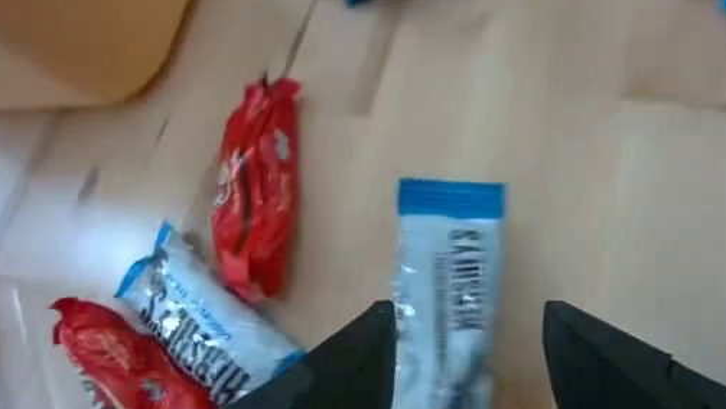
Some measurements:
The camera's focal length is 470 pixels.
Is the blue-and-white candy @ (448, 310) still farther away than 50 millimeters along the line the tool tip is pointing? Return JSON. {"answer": false}
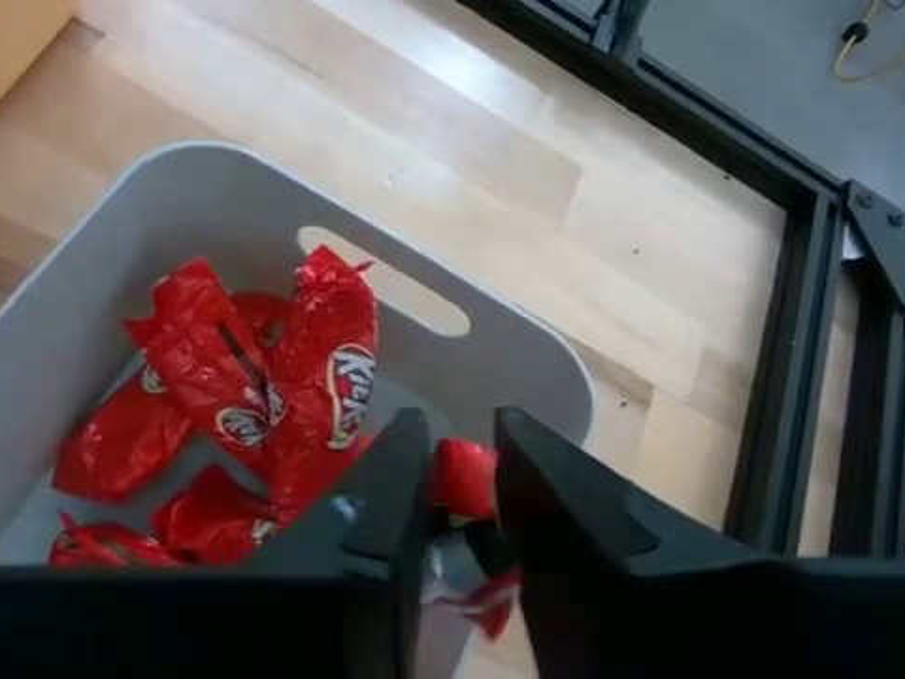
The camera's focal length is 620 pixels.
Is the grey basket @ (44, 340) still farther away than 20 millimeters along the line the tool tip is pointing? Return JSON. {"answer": true}
